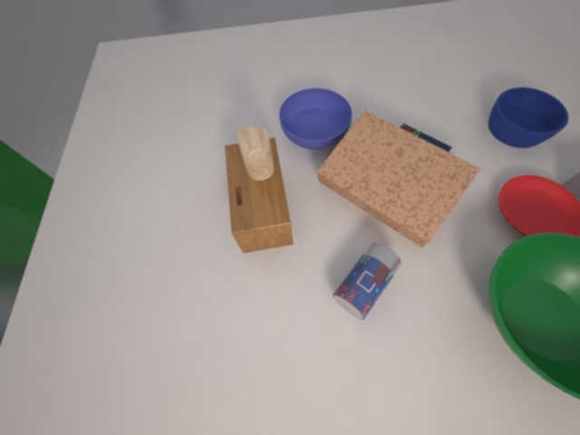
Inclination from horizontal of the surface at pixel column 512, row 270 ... 46°
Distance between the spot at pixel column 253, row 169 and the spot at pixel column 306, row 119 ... 15 cm
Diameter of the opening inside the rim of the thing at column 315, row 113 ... 8 cm
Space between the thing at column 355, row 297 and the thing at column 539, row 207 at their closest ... 12 cm
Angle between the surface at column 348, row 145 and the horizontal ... 12°
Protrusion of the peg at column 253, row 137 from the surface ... 4 cm
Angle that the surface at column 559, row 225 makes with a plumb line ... 89°
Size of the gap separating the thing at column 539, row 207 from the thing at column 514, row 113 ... 4 cm
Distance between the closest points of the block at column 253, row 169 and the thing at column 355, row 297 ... 6 cm
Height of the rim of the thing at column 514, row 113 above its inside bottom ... 2 cm
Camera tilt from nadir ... 27°
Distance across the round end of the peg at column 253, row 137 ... 3 cm
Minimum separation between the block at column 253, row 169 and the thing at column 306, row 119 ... 3 cm
